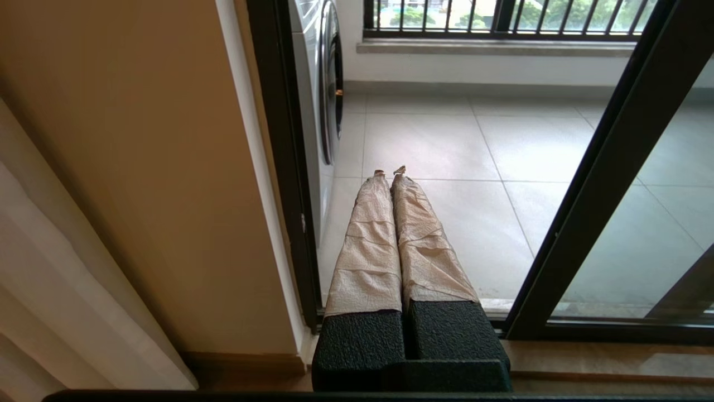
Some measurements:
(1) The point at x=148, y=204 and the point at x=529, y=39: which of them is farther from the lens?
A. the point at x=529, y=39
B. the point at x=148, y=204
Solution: A
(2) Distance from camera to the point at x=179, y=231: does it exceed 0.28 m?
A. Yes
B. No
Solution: A
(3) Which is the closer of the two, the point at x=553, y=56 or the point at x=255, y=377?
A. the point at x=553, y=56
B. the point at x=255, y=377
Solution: B
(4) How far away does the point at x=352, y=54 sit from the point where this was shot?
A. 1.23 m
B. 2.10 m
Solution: B
